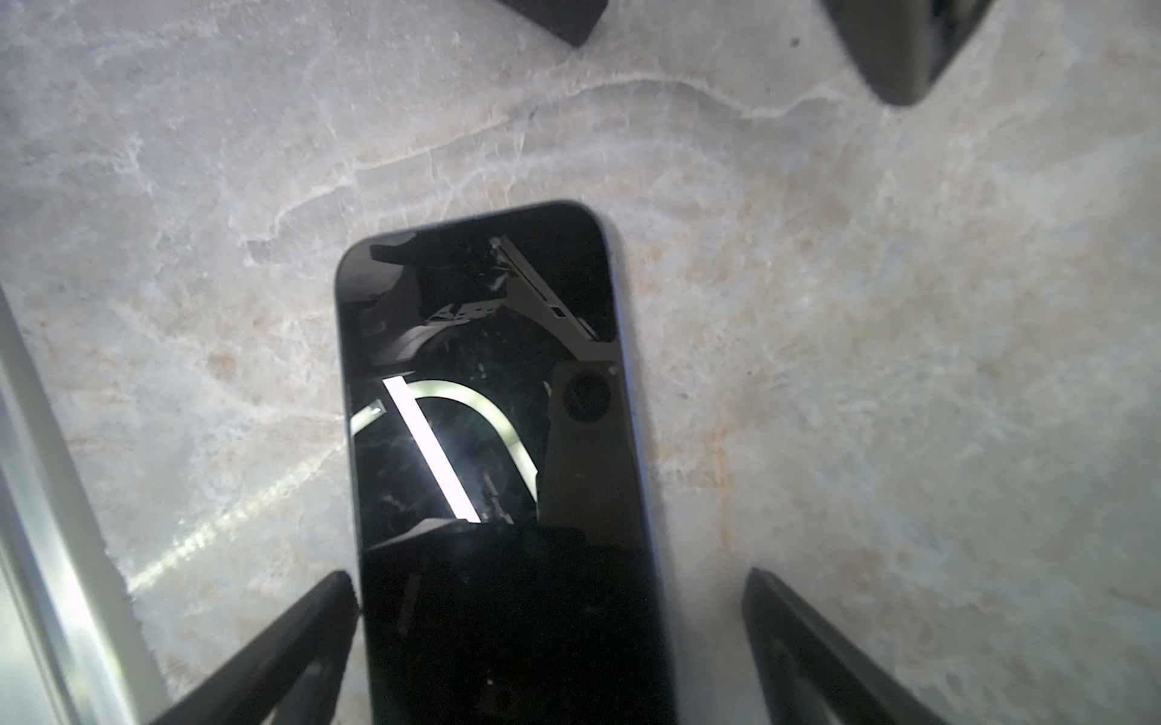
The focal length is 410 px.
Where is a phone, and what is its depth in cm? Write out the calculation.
Location: (514, 623)
Edge pixels: (354, 489), (639, 460)
Apparent size = sqrt((639 - 354)^2 + (489 - 460)^2) = 286 px
True size ≈ 7.0 cm
Depth = focal length * true size / apparent size = 410 * 7.0 / 286 = 10.0 cm
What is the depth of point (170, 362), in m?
0.116
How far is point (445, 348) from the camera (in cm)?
10.2
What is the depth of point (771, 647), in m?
0.083
